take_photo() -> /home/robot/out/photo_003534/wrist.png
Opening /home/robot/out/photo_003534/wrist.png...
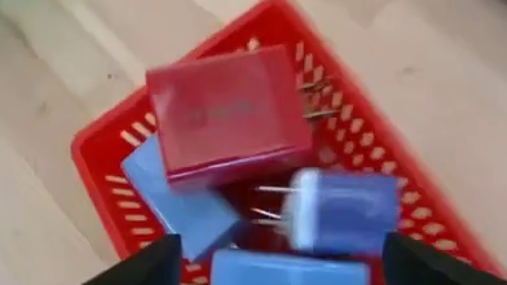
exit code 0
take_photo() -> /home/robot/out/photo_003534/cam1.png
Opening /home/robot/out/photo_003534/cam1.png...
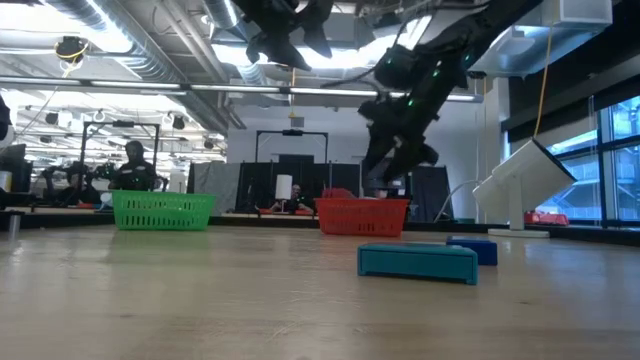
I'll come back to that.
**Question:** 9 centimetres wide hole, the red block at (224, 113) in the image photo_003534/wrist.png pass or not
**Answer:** Yes

